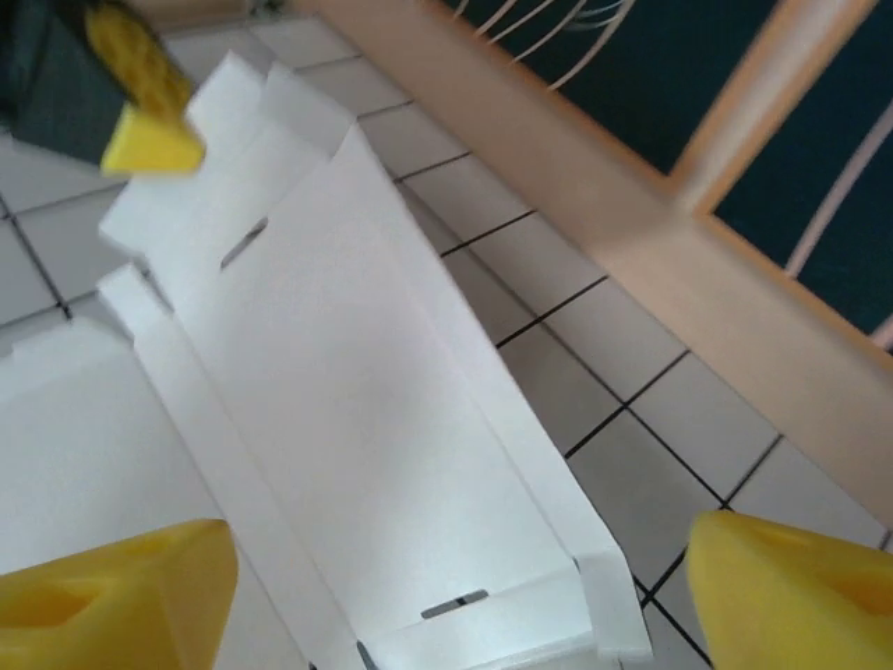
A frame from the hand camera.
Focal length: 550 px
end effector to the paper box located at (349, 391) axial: 0.147 m
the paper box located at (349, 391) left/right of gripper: left
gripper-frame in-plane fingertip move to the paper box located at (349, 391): left by 0.047 m and down by 0.060 m
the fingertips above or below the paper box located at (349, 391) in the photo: below
